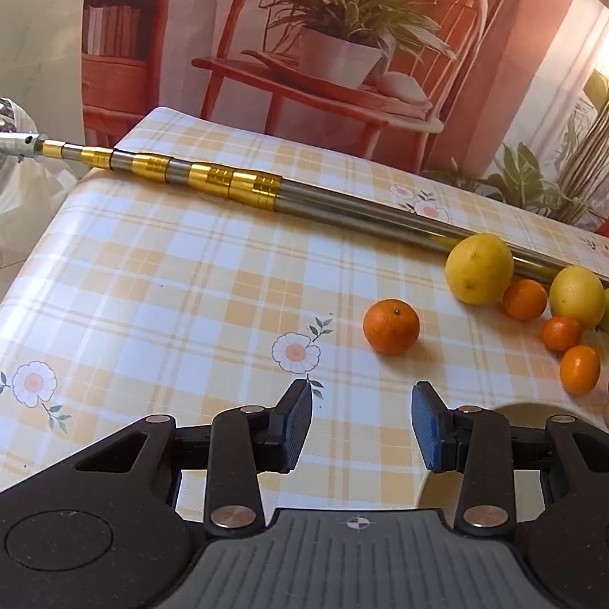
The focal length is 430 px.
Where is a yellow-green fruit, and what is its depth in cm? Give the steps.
Position in the image: (480, 264)
Opposite edges: (479, 234), (479, 304)
Size in pixels = 304 - 234 = 70 px
Physical size ≈ 5.5 cm
Depth = focal length * physical size / size in pixels = 430 * 5.5 / 70 = 33.8 cm
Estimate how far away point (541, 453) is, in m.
0.09
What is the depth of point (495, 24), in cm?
57.5
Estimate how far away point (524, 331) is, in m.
0.35
